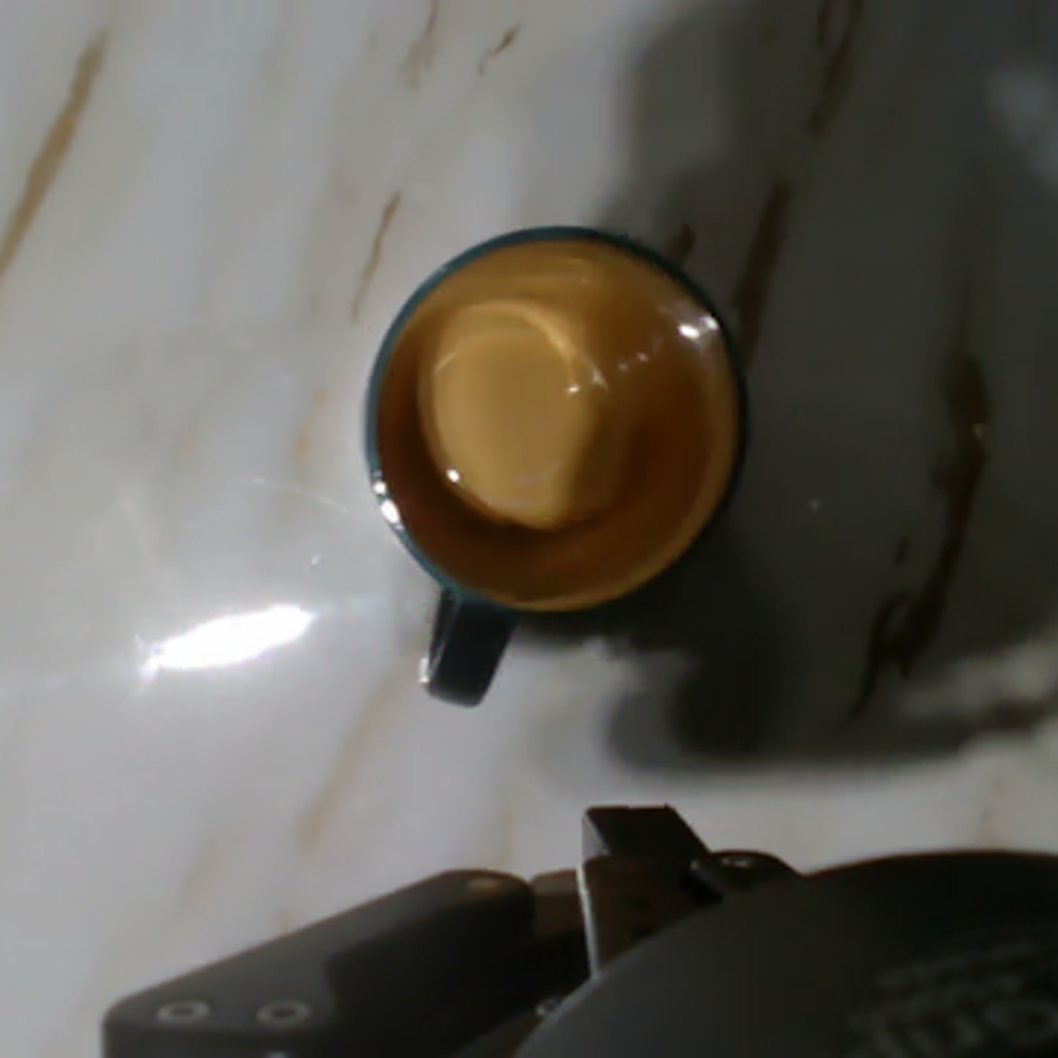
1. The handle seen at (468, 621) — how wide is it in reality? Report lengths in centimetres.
1.6 cm
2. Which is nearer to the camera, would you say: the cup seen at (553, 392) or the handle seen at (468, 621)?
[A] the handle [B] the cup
[A]
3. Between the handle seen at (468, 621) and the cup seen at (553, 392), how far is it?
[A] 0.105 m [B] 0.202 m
[A]
